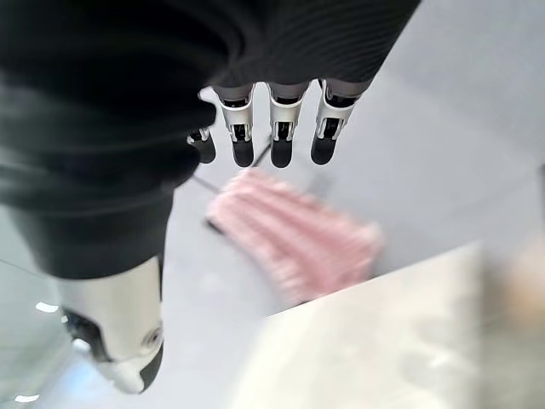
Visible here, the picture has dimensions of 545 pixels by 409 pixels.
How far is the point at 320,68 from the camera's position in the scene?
93 millimetres

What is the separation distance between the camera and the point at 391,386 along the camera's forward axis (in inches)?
6.66

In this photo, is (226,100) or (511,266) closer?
(226,100)

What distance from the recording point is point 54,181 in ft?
0.161

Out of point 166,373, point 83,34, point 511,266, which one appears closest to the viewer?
point 83,34

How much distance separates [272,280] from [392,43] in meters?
0.586

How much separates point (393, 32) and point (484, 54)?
3.851 ft

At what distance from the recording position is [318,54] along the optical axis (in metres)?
0.085

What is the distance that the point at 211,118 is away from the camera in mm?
75

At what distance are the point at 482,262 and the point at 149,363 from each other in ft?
0.775

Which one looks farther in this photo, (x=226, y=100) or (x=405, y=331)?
(x=405, y=331)

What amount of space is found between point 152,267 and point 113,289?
0.040 feet

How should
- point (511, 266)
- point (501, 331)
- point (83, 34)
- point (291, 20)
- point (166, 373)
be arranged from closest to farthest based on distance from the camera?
1. point (83, 34)
2. point (291, 20)
3. point (501, 331)
4. point (166, 373)
5. point (511, 266)

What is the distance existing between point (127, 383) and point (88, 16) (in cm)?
11.5

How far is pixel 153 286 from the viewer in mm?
85

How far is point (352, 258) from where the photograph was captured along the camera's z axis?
0.632 metres

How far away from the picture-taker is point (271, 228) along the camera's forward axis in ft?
1.944

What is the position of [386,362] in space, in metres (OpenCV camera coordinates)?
(0.088, 0.100, 0.185)

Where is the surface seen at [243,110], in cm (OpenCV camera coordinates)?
(-1.0, -6.8, 17.0)

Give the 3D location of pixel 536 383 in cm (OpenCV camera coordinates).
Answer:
(18.0, 10.7, 16.9)

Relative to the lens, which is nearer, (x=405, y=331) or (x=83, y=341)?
(x=83, y=341)

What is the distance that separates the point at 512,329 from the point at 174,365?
1.723ft

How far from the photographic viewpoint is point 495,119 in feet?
3.270
